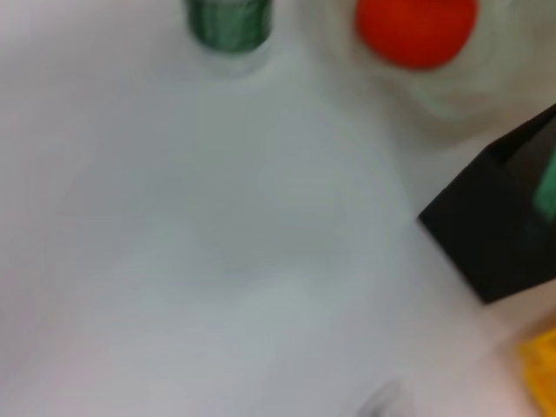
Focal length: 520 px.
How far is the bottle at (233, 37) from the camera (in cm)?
34.2
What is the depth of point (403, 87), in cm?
38.7
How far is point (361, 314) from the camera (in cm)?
32.8
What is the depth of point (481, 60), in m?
0.40
